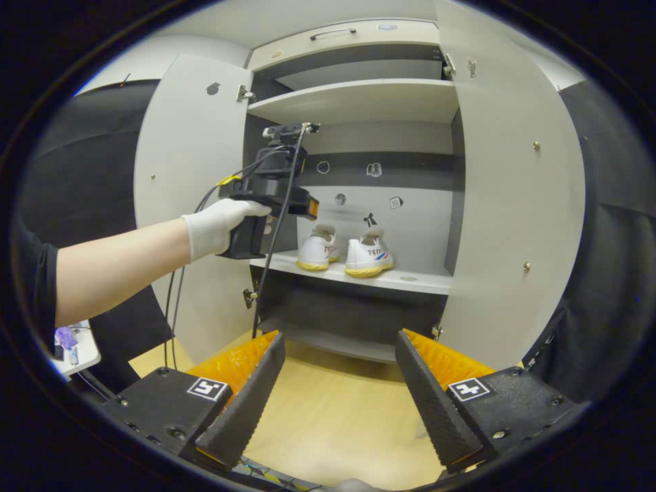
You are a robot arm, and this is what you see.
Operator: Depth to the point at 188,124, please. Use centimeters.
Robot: The distance from the camera to the point at 188,124 comes out to 29.1 centimeters.
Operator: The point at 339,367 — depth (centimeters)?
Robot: The estimated depth of the point at 339,367 from the camera is 51.9 centimeters.
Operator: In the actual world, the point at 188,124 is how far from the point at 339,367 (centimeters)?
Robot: Going straight from the point at 188,124 to the point at 339,367 covers 75.0 centimeters.
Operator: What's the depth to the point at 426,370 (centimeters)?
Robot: Looking through the camera, the point at 426,370 is about 8.7 centimeters away.
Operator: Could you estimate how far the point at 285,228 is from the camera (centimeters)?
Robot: The distance from the camera to the point at 285,228 is 67.7 centimeters.
